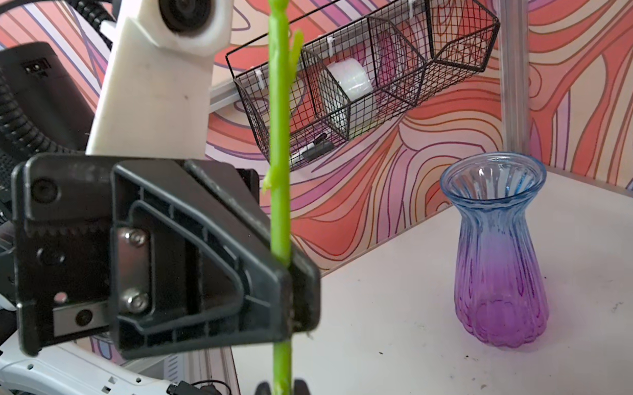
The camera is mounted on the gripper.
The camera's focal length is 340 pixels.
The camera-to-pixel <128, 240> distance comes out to 0.110 m.
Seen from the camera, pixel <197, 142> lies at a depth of 0.144 m.
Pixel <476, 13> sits 0.682 m from the camera.
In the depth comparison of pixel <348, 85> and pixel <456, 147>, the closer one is pixel <348, 85>.
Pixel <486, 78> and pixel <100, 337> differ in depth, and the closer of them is pixel <100, 337>.
